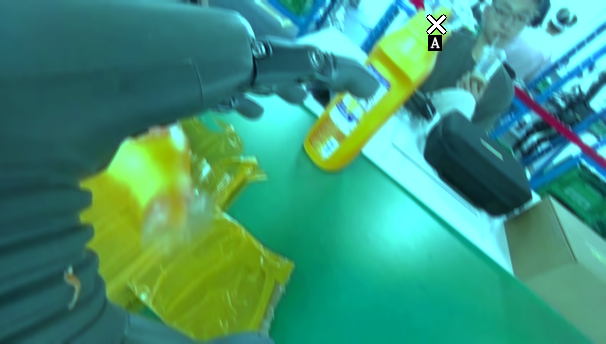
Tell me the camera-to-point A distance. approx. 14.6 inches
